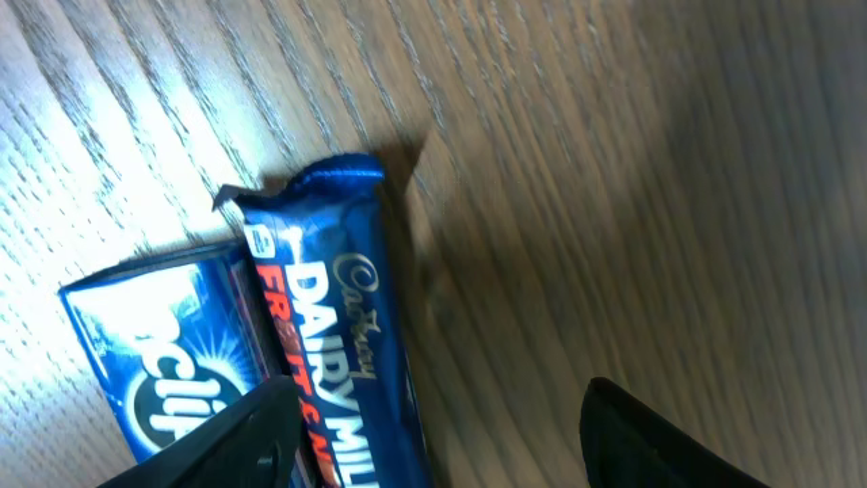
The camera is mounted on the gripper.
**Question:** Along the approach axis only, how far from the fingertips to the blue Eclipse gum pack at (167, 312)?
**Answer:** 1.2 centimeters

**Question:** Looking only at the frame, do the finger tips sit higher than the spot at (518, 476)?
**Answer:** yes

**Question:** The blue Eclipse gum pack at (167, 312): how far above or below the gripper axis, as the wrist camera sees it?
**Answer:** up: 1.4 centimeters

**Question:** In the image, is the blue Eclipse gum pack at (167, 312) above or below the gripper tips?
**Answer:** above

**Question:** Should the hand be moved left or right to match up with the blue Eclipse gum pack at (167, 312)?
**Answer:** left

